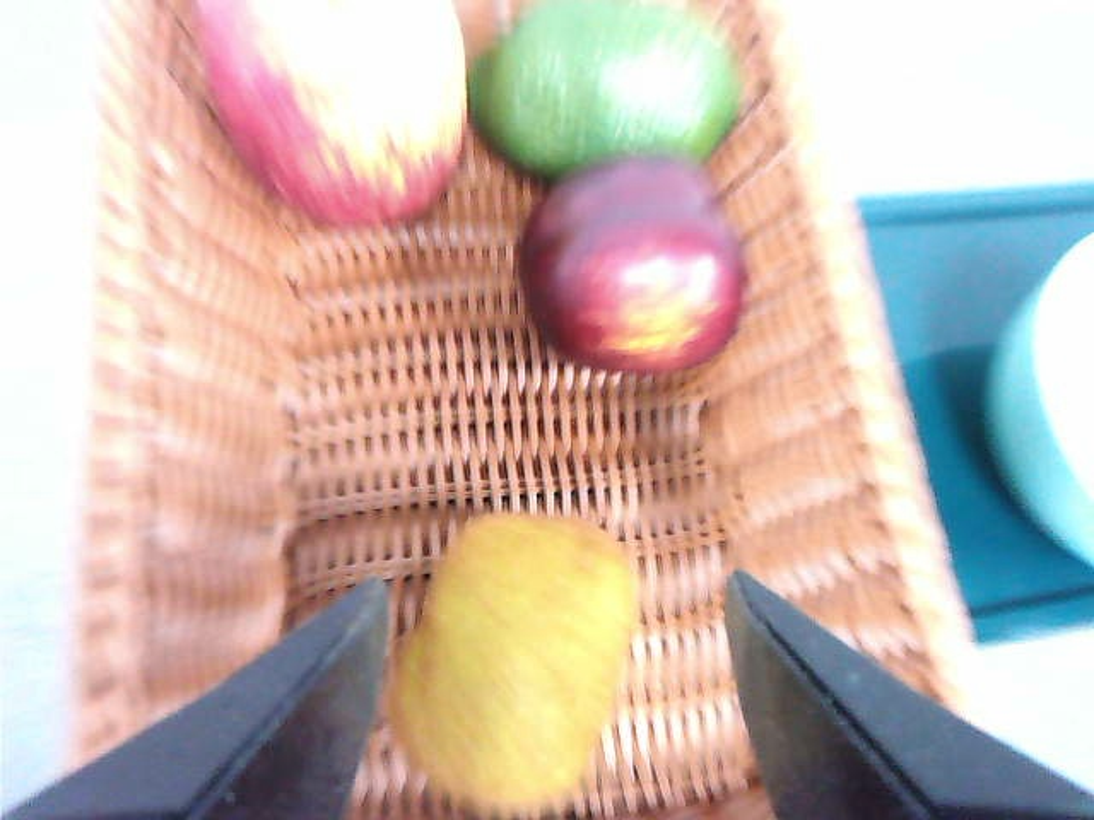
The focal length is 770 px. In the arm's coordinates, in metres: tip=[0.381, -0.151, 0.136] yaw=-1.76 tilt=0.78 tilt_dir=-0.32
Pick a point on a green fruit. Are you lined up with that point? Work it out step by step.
Green fruit: at (594, 81)
Where the gripper would land if it went straight down: (532, 643)
Offset right in the image ≈ 0.015 m
Offset up in the image ≈ 0.155 m
Image right, in the arm's axes = (cos(yaw), sin(yaw)) = (cos(-1.76), sin(-1.76)) = (-0.188, -0.982)
Image up, in the arm's axes = (-sin(yaw), cos(yaw)) = (0.982, -0.188)
Move = offset right * image right + offset up * image up = 0.015 * (-0.188, -0.982) + 0.155 * (0.982, -0.188) = (0.149, -0.044) m
Goal = tip + move = (0.381, -0.151) + (0.149, -0.044) = (0.530, -0.195) m
Length of the move = sqrt(0.149^2 + (-0.044)^2) = 0.155 m
Lined up (within 0.02 m)? 0.155 >= 0.02, so no
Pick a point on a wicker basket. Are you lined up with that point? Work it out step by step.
Wicker basket: at (317, 397)
Where the gripper would land if it went straight down: (532, 643)
Offset right in the image ≈ -0.063 m
Offset up in the image ≈ 0.077 m
Image right, in the arm's axes = (cos(yaw), sin(yaw)) = (cos(-1.76), sin(-1.76)) = (-0.188, -0.982)
Image up, in the arm's axes = (-sin(yaw), cos(yaw)) = (0.982, -0.188)
Move = offset right * image right + offset up * image up = -0.063 * (-0.188, -0.982) + 0.077 * (0.982, -0.188) = (0.087, 0.047) m
Goal = tip + move = (0.381, -0.151) + (0.087, 0.047) = (0.468, -0.104) m
Length of the move = sqrt(0.087^2 + 0.047^2) = 0.099 m
Lined up (within 0.02 m)? 0.099 >= 0.02, so no
